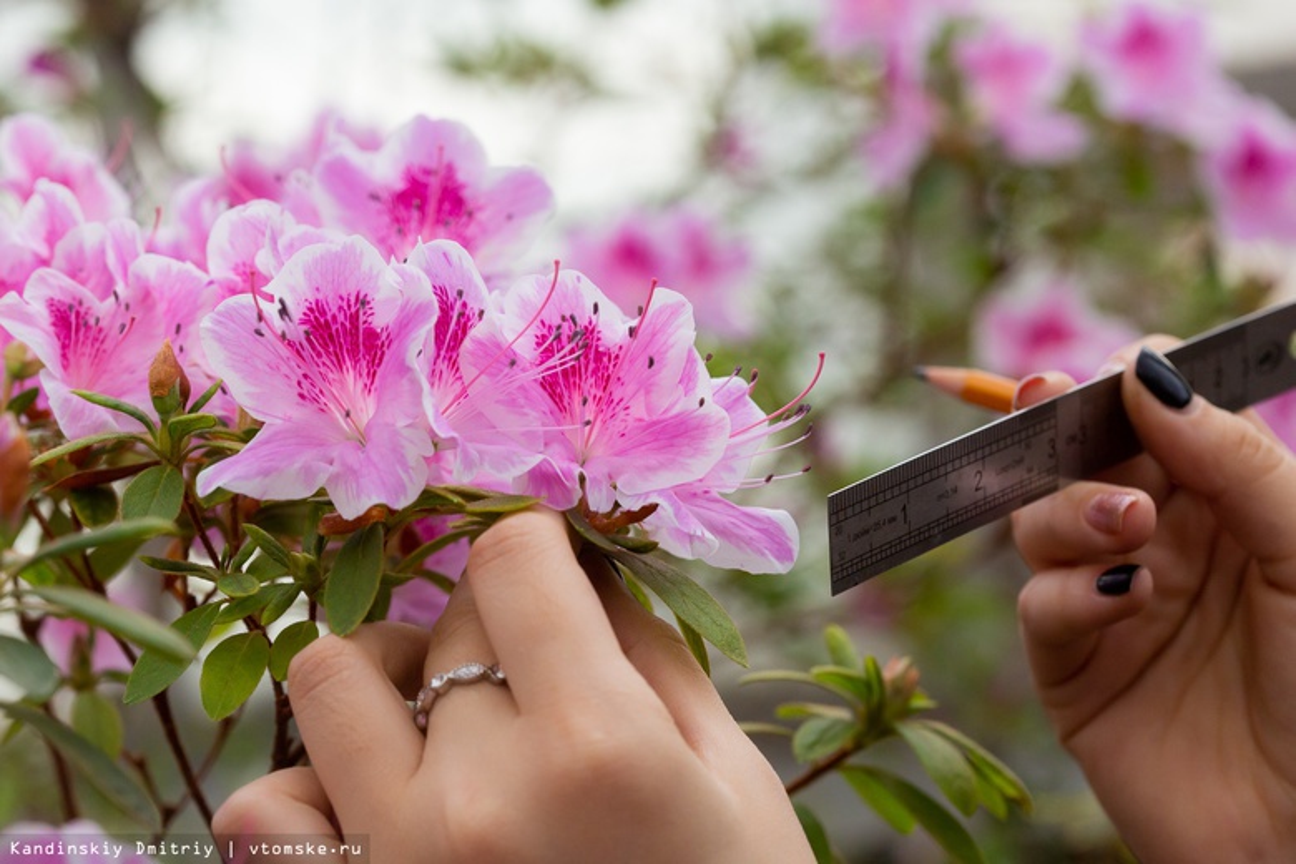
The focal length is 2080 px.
In this image, the depth of the surface at <1291, 622> is roughly 22 in.
The real-world distance between the pink azalea flower at pixel <328, 381> and the orange pencil at pixel <971, 386> is approximately 8 in.
In this image, the depth of the blurred pink flower at pixel <432, 195> is roughly 17 in.
